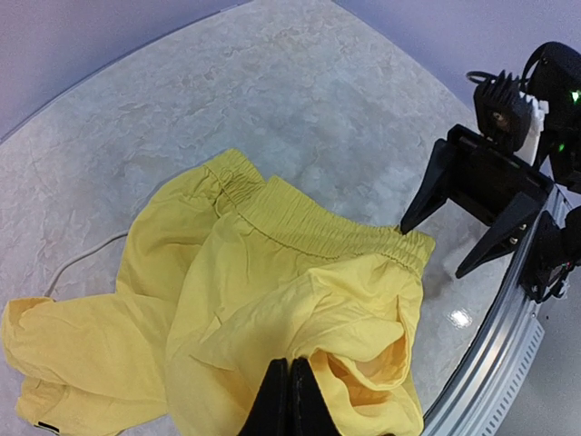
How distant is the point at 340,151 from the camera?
430mm

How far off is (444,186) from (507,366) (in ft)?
1.129

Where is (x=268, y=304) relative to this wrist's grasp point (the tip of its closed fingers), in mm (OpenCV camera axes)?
(-8, -18, 22)

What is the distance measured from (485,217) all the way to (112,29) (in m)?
0.567

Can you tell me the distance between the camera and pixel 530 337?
0.375 m

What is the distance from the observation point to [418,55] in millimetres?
605

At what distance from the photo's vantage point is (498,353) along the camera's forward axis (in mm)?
357

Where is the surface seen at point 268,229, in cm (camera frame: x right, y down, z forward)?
(-1.6, 1.3, 25.3)

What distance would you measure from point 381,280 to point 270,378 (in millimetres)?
104

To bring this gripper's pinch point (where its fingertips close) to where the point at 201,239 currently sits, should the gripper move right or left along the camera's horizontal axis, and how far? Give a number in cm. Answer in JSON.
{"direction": "left", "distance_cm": 9.3}

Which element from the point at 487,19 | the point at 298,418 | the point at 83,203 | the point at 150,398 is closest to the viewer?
the point at 298,418

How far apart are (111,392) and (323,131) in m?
0.424

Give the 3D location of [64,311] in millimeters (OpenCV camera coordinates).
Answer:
(-235, 102, 255)

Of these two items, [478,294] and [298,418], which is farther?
[478,294]

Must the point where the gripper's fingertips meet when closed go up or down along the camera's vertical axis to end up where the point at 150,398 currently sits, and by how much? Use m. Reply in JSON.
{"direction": "down", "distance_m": 0.133}

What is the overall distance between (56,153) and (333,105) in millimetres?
424

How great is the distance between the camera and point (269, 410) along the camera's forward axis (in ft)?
0.209

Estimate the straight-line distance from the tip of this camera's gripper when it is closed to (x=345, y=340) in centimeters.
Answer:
2.6

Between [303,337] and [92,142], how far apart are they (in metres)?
0.408

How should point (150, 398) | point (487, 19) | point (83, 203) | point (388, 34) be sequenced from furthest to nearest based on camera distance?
point (388, 34) > point (487, 19) > point (83, 203) > point (150, 398)

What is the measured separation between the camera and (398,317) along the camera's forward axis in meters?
0.151

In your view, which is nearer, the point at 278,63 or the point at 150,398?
the point at 150,398

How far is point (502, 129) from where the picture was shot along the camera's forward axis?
16.3 cm

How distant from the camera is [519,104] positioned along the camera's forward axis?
0.441 feet

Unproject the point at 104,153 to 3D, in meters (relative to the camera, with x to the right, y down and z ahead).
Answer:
(-0.248, -0.082, 0.363)

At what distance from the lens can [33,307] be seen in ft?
0.827

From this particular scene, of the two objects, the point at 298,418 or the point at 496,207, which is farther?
the point at 496,207
